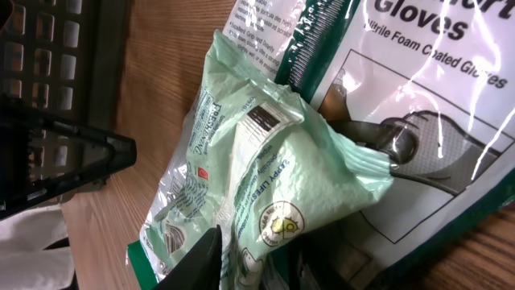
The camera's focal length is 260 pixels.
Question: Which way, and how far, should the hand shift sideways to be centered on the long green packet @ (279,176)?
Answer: Right by 0.7 centimetres

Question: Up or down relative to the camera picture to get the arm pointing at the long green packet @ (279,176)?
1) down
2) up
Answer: 2

